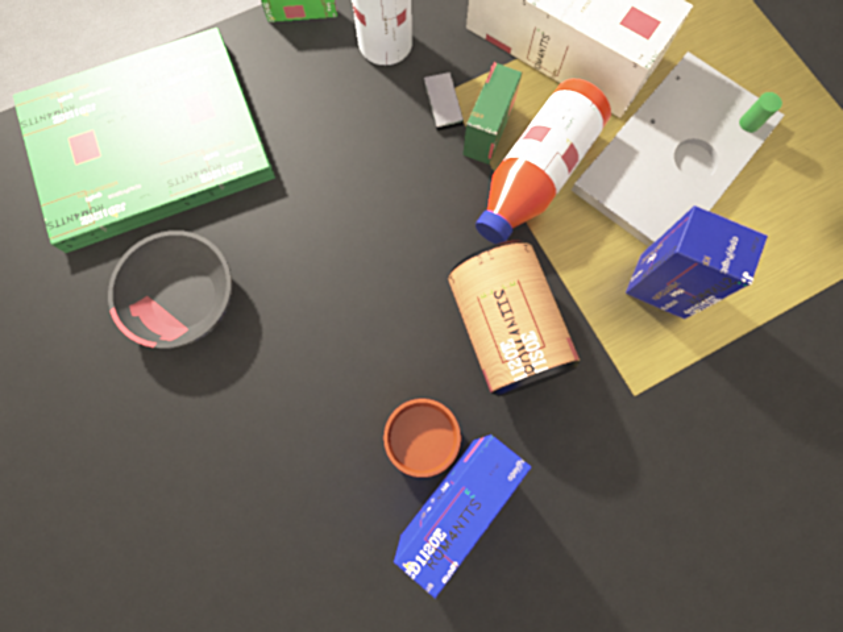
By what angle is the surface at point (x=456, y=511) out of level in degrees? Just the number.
0

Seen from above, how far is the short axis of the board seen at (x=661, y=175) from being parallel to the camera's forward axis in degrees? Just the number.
50

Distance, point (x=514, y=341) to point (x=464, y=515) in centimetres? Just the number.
13.5

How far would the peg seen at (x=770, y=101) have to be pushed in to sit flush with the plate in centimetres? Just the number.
3.3

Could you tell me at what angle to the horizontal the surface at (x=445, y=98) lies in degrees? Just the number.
0

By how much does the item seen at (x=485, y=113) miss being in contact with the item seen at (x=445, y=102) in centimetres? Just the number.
1.1

